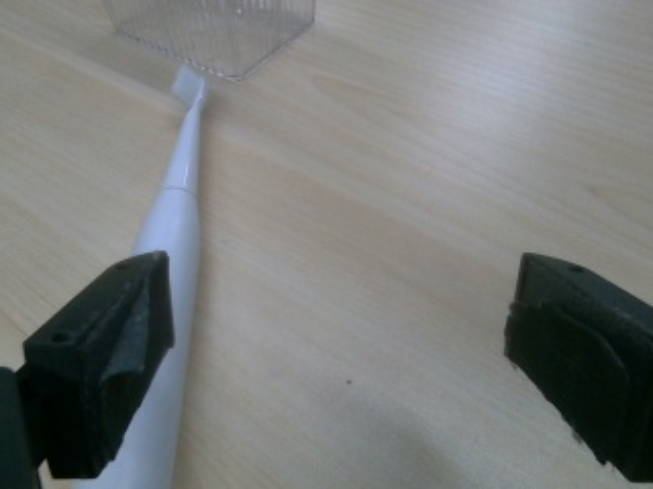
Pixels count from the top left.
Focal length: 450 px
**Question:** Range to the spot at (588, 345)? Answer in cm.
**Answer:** 8 cm

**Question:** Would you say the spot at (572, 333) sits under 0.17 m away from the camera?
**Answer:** yes

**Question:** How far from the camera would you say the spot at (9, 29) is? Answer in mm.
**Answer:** 262 mm

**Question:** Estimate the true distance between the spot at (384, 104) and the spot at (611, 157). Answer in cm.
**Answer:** 11 cm

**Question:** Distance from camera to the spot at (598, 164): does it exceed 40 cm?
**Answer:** no

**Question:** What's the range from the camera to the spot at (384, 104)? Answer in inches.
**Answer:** 9 in

